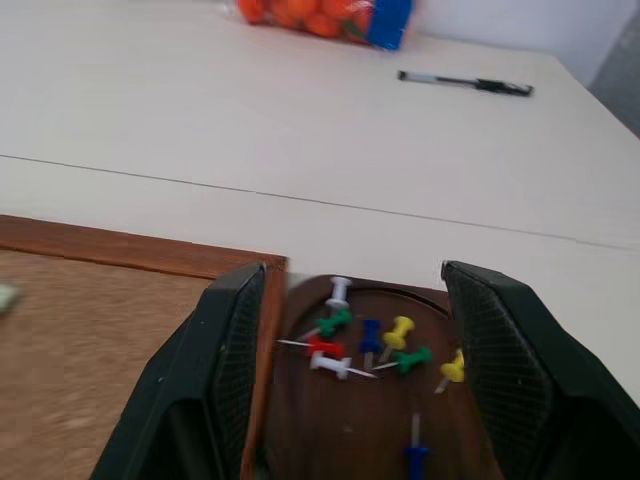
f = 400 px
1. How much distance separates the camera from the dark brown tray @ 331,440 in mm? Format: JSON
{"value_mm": 136}
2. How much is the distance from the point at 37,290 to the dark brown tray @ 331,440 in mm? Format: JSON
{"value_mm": 131}
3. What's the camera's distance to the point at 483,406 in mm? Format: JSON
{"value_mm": 80}
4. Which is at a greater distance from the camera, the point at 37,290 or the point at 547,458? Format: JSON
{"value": "point at 37,290"}
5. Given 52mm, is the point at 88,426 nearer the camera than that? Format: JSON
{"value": false}
